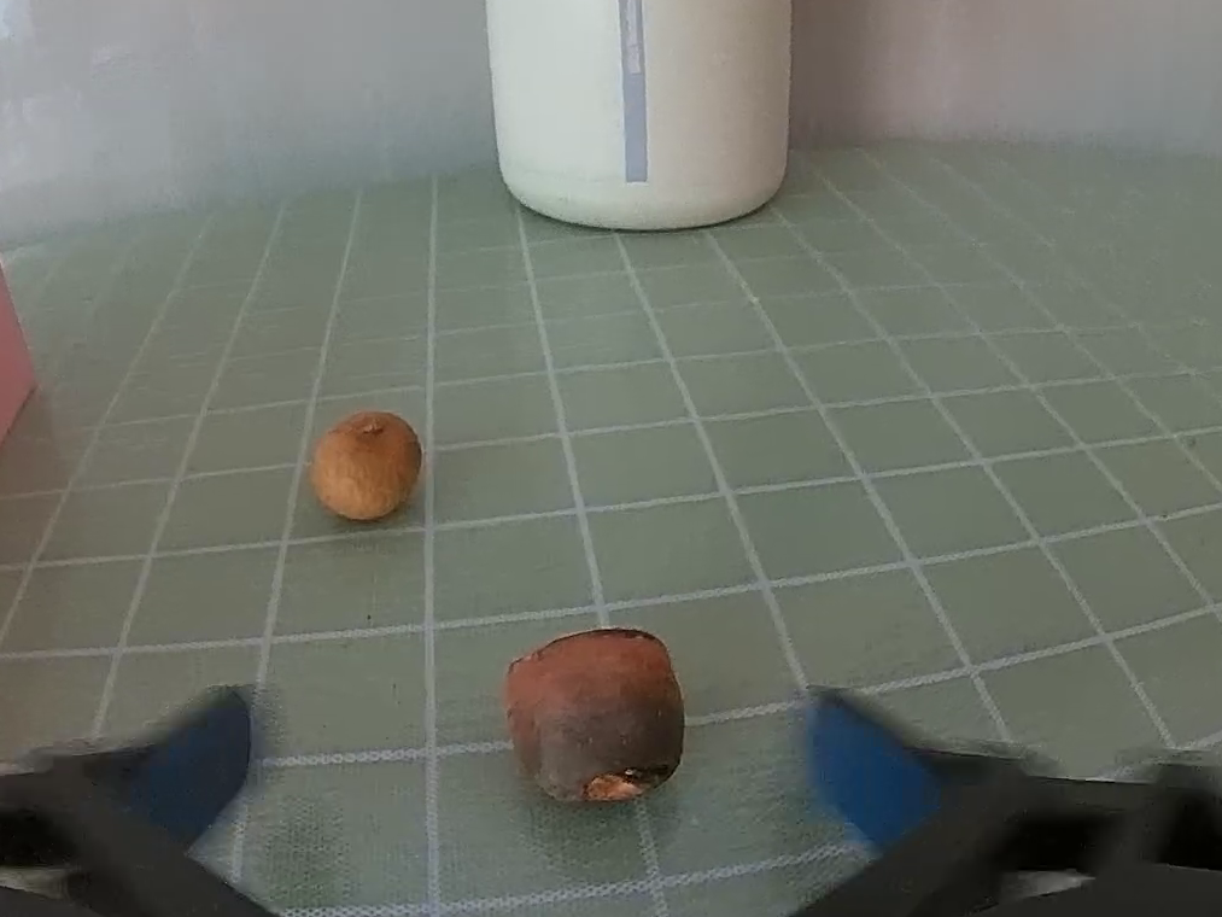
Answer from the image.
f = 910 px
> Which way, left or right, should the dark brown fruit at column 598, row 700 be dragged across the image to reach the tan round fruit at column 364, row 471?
left
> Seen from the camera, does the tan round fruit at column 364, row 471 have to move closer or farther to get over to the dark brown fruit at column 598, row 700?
closer
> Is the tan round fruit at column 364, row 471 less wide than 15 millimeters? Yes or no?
no
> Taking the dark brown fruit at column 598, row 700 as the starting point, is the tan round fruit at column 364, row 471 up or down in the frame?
up
